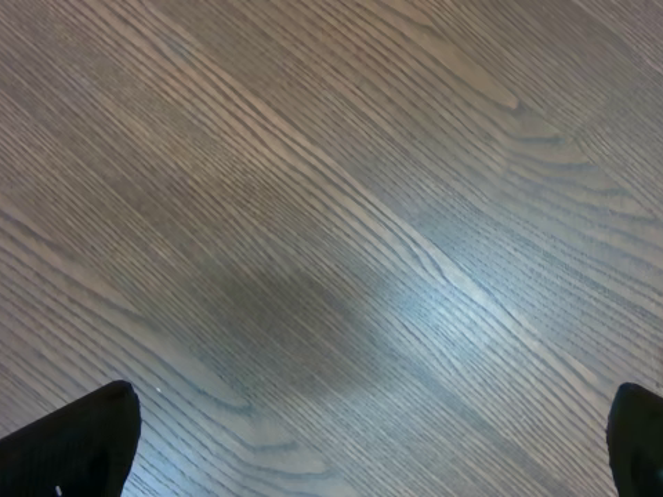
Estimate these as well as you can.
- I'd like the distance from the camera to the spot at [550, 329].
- The depth of the spot at [550, 329] is 30.5 centimetres.
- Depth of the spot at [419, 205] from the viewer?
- Relative to the camera, the spot at [419, 205] sits at a depth of 31.3 centimetres.
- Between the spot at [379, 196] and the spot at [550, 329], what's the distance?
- Taking depth into account, the spot at [379, 196] and the spot at [550, 329] are 15.3 centimetres apart.
